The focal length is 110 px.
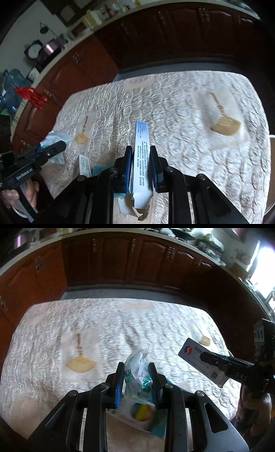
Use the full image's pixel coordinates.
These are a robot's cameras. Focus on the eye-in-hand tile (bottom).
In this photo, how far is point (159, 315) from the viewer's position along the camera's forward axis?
32.0cm

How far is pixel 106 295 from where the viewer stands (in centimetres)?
114.0

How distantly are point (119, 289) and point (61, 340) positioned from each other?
3.977 ft

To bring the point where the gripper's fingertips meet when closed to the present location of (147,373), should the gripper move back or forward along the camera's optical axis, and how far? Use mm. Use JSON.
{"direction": "back", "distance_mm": 23}

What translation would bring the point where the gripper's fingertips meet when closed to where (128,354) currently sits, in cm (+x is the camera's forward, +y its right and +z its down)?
(10.6, -1.8, -0.3)

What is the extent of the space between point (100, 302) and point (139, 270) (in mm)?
1003

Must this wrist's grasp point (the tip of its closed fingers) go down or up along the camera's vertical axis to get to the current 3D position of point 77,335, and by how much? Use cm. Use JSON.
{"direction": "up", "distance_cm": 4.8}

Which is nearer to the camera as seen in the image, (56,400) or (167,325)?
(56,400)

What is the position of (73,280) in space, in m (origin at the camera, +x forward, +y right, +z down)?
(0.945, -0.747, -0.714)

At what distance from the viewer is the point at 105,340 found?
0.245m

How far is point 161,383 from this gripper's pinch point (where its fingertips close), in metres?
0.051

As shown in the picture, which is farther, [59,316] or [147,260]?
[147,260]

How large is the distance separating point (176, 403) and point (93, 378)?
182mm

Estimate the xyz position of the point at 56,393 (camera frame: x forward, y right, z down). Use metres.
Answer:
(0.153, -0.166, 0.109)

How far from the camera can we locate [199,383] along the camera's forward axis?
225 millimetres

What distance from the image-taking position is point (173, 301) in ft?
4.314

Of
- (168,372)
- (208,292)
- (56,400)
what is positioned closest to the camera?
(56,400)

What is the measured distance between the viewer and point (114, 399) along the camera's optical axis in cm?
6.8

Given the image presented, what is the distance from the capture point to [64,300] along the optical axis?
0.925 ft

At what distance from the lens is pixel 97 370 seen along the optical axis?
205 millimetres

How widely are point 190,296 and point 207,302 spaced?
0.304 meters

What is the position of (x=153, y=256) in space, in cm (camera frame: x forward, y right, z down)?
(86.1, 17.9, -89.5)

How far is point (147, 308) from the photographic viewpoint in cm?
32.6

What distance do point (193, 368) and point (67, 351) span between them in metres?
0.317

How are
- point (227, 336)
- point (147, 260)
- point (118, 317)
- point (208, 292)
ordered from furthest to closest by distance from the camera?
point (208, 292), point (227, 336), point (147, 260), point (118, 317)

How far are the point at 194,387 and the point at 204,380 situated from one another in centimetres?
4.4

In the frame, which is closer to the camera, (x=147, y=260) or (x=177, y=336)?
(x=177, y=336)
